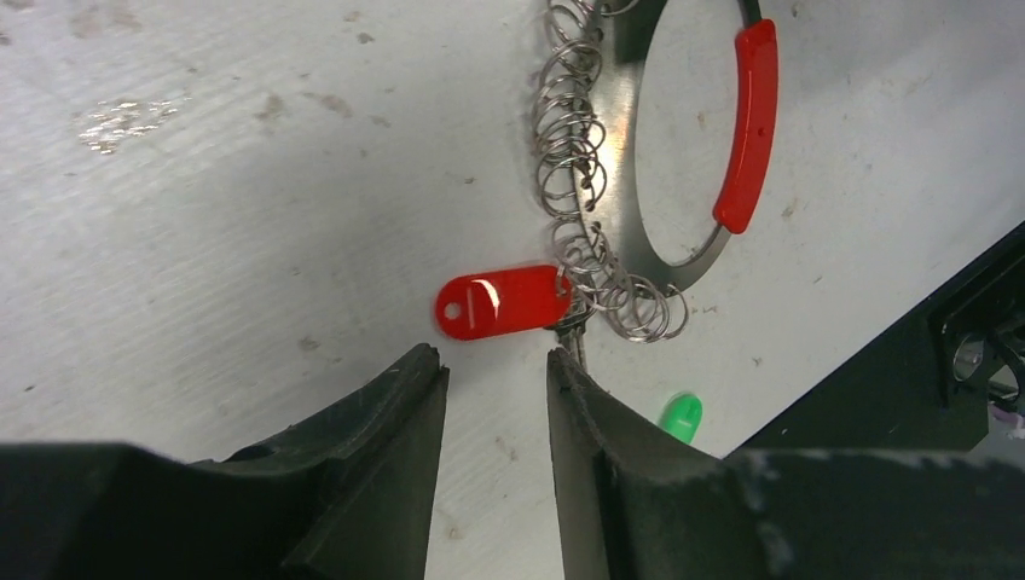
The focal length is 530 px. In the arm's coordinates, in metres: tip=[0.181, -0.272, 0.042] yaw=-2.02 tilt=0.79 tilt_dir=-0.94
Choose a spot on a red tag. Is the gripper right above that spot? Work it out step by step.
Red tag: pixel (502, 302)
Spot straight below the gripper: (457, 330)
Error right in the image ≈ 0.015 m
Error up in the image ≈ 0.008 m
Image right, in the arm's axes = (cos(yaw), sin(yaw)) = (cos(-2.02), sin(-2.02)) = (-0.434, -0.901)
Image up, in the arm's axes = (-sin(yaw), cos(yaw)) = (0.901, -0.434)
Move = error right × image right + error up × image up = 0.015 × (-0.434, -0.901) + 0.008 × (0.901, -0.434) = (0.001, -0.017) m
Goal = tip + move = (0.181, -0.272) + (0.001, -0.017) = (0.182, -0.289) m
Distance to move = √(0.001² + (-0.017)²) = 0.017 m
Lined up (within 0.02 m)? 0.017 < 0.02, so yes
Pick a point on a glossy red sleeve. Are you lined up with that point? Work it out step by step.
Glossy red sleeve: pixel (747, 121)
Spot straight below the gripper: (457, 330)
Error right in the image ≈ 0.122 m
Error up in the image ≈ 0.073 m
Image right, in the arm's axes = (cos(yaw), sin(yaw)) = (cos(-2.02), sin(-2.02)) = (-0.434, -0.901)
Image up, in the arm's axes = (-sin(yaw), cos(yaw)) = (0.901, -0.434)
Move = error right × image right + error up × image up = 0.122 × (-0.434, -0.901) + 0.073 × (0.901, -0.434) = (0.013, -0.142) m
Goal = tip + move = (0.181, -0.272) + (0.013, -0.142) = (0.194, -0.414) m
Distance to move = √(0.013² + (-0.142)²) = 0.143 m
Lined up (within 0.02 m)? 0.143 ≥ 0.02, so no
